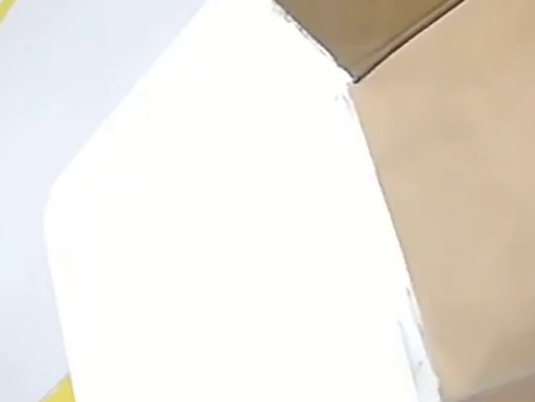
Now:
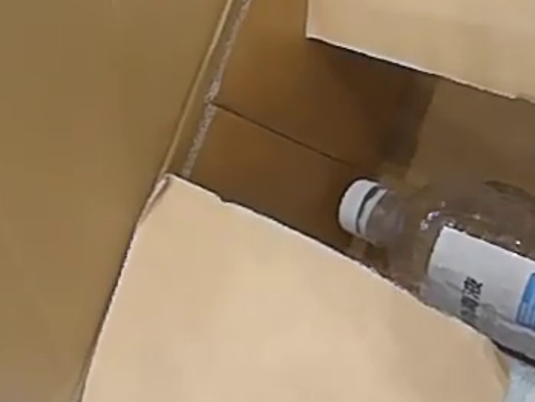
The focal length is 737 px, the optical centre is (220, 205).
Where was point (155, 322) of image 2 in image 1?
[463, 95]
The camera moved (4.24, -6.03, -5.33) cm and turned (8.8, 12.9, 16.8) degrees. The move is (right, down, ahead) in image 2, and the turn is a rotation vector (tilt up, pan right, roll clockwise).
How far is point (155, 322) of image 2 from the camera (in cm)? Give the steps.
Same point in image 1: (463, 95)
Lens distortion: small
Without the rotation = (463, 95) rotated by (-8.8, -12.9, -16.8) degrees = (265, 172)
Shift in y = 172 - 322 = -150 px
Pixels from centre = 172 - 205 = -33 px
Depth = (focal length * move down - pixels from centre * move ahead) / shift = (737 * (-6.03) - (-33) * (-5.33)) / (-150) = (-4444.11 - 175.89) / (-150) = -4620 / (-150) = 30.8 cm
